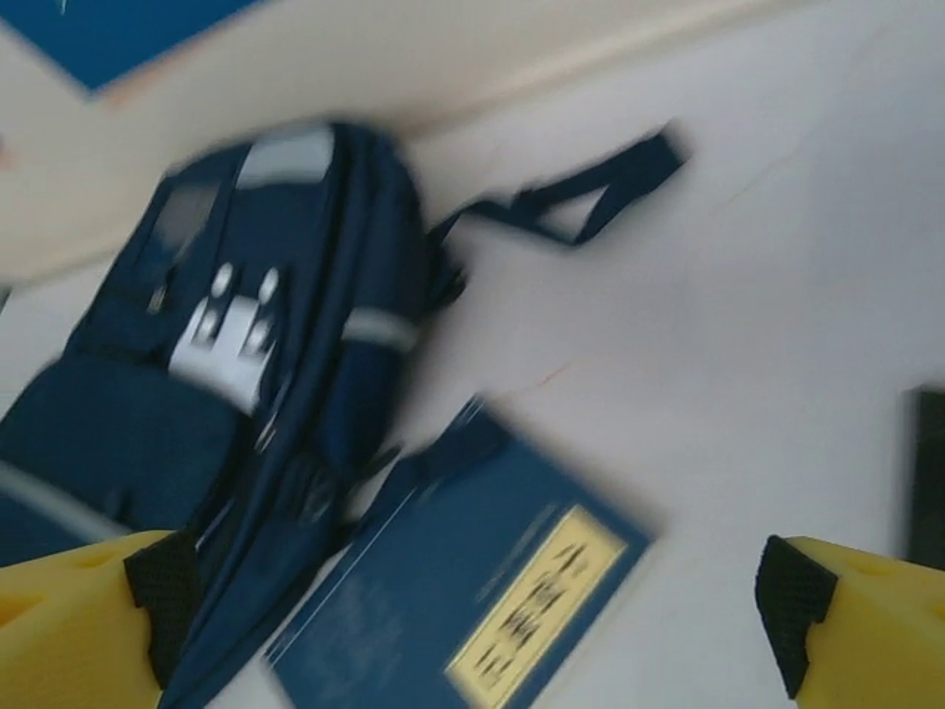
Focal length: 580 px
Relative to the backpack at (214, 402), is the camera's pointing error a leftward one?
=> no
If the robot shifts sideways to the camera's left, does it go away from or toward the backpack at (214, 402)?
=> toward
